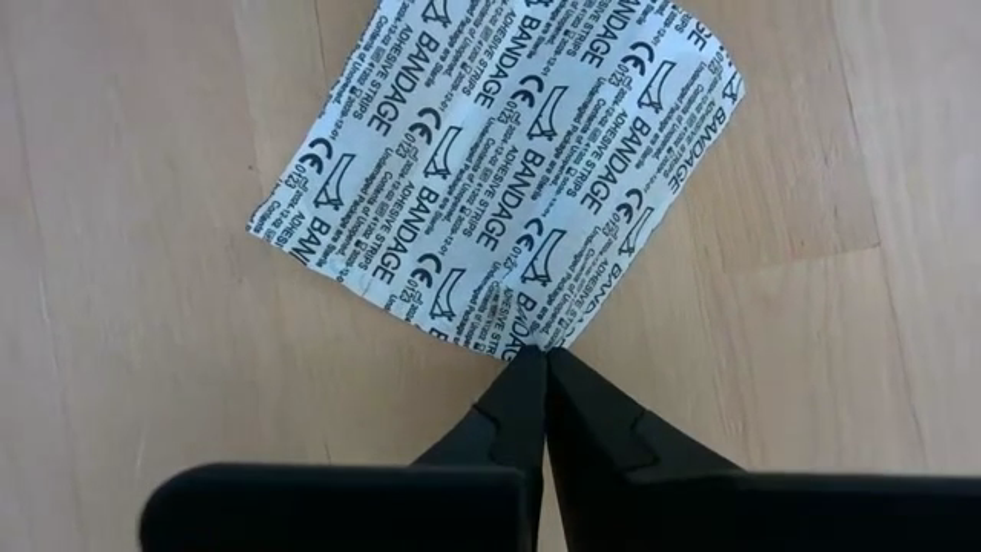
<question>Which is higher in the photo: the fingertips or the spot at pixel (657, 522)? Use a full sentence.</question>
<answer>In the photo, the fingertips appear higher than the spot at pixel (657, 522).</answer>
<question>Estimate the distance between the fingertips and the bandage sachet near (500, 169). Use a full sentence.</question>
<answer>The bandage sachet near (500, 169) is located 4.4 centimetres from the end effector's fingertips.</answer>
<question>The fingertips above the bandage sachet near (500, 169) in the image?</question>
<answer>No.</answer>
